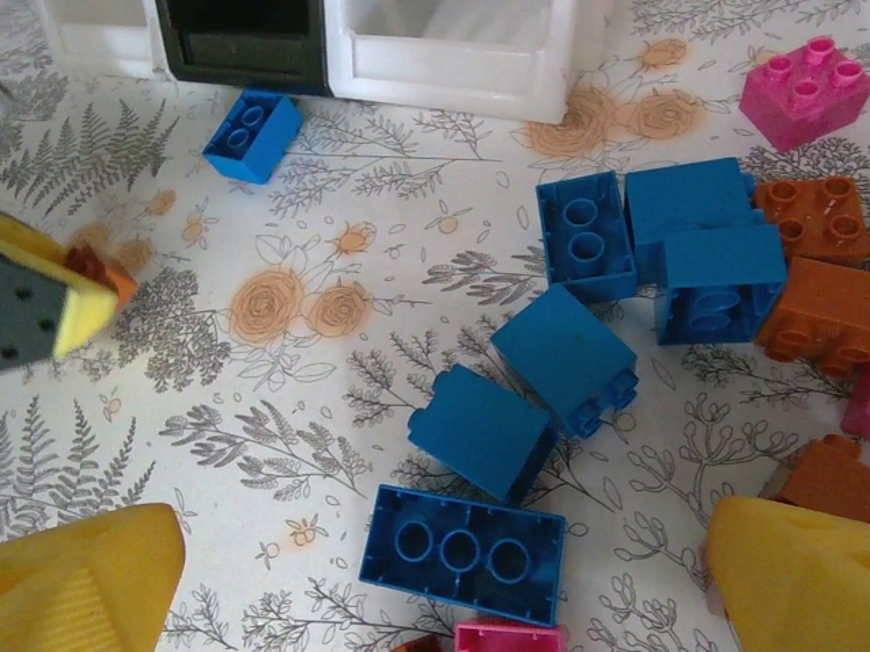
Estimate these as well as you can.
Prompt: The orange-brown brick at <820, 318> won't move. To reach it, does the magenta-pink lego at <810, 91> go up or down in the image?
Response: Down

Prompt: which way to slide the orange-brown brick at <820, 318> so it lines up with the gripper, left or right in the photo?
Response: Left

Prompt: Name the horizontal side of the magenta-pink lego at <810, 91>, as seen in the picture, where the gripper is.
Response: Left

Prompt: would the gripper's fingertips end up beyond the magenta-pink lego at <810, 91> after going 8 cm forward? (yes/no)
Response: No

